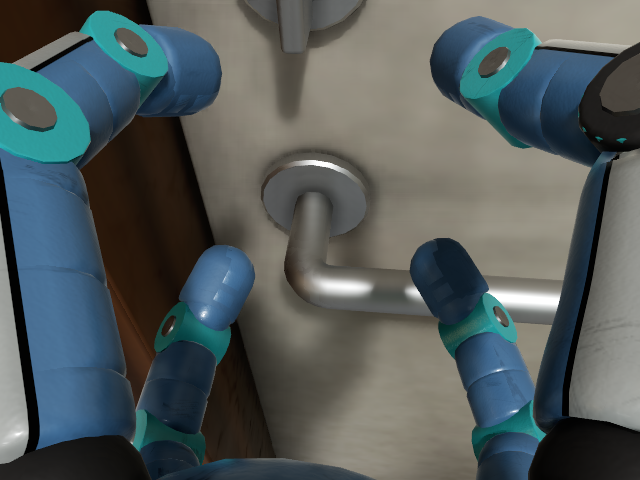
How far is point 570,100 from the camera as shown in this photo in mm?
69

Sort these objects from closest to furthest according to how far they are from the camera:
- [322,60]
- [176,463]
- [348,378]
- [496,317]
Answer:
[176,463] → [496,317] → [322,60] → [348,378]

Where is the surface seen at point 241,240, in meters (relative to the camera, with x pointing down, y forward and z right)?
(0.000, 0.301, -0.043)

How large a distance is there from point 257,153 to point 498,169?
107mm

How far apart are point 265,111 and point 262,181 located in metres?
0.041

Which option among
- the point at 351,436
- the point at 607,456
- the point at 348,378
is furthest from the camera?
the point at 351,436

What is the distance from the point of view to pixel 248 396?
43.5 centimetres

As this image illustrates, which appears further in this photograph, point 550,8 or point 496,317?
point 550,8

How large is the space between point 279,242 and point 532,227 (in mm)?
129

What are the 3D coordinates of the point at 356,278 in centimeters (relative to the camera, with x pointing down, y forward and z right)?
(1.5, 22.1, 1.5)

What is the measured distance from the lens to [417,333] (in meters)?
0.354

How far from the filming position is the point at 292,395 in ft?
1.466

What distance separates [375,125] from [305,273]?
6.8 cm

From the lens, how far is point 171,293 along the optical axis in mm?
254

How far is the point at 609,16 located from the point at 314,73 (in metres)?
0.104

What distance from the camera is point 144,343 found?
0.229 meters

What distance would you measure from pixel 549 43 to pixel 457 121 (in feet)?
0.490

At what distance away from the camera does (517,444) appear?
0.108m

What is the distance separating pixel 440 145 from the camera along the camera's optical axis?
236 mm

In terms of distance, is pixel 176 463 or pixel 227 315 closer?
pixel 176 463

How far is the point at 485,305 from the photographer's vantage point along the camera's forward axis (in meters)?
0.130

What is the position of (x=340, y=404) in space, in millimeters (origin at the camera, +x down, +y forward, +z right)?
(134, 450, 17)

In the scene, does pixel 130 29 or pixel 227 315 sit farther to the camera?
pixel 227 315
